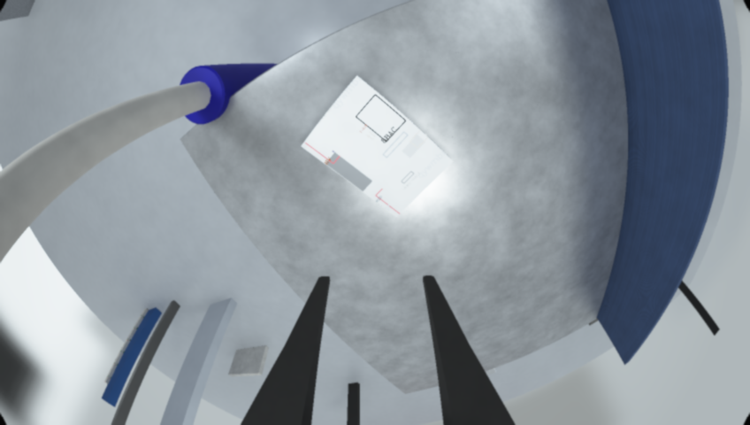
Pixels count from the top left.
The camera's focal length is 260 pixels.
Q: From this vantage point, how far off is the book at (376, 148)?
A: 0.362 m
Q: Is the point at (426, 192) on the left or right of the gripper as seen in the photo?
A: Right
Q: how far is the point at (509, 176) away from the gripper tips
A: 0.342 m
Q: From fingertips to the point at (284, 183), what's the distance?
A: 0.290 m
